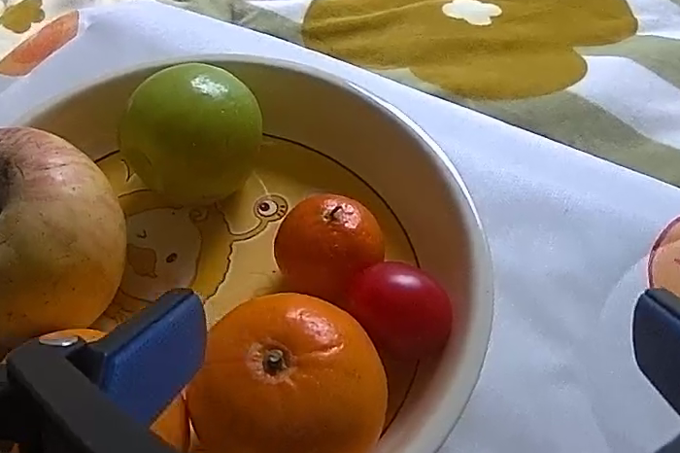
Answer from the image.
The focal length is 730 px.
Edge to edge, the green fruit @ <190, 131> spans 5.0 cm.
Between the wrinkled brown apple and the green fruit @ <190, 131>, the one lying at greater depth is the green fruit.
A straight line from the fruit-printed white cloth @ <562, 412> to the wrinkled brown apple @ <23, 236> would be 17.8 cm long.
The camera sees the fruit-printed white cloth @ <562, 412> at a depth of 22.4 cm.
